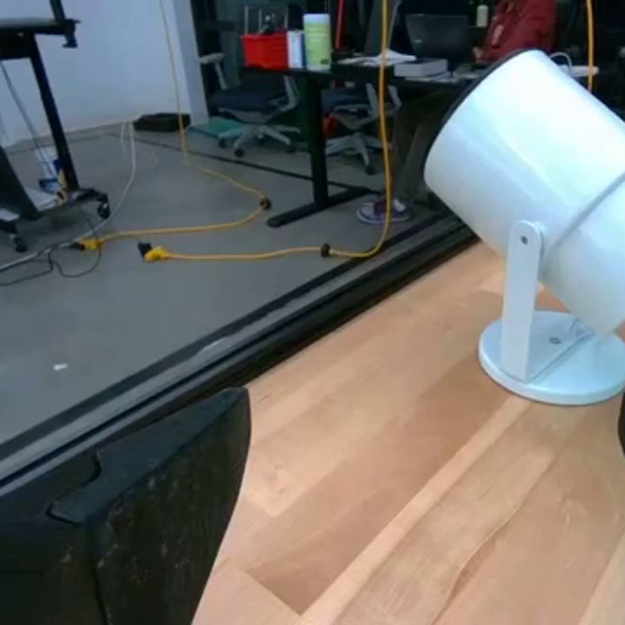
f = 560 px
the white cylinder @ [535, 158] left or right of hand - Right
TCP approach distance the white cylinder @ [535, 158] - 217 mm
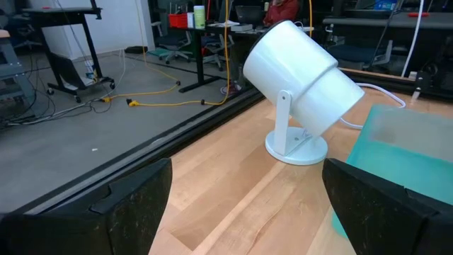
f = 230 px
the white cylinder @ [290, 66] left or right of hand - Right
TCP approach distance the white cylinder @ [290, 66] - 216 mm
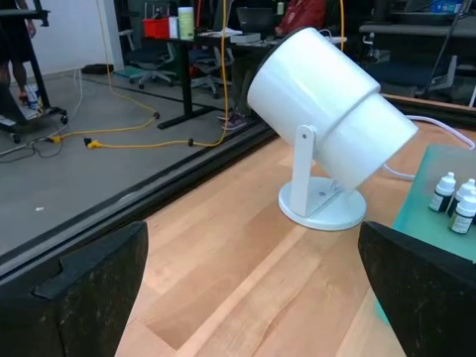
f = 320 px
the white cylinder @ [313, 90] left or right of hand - Right
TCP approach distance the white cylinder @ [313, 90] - 216 mm
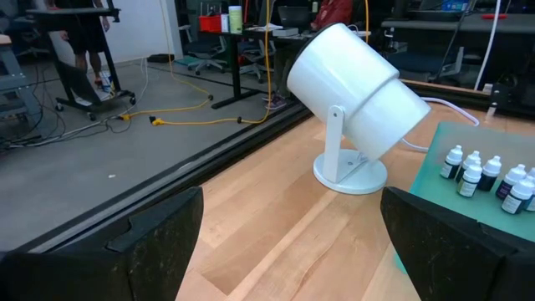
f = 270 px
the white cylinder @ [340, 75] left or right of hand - Right
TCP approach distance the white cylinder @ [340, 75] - 217 mm
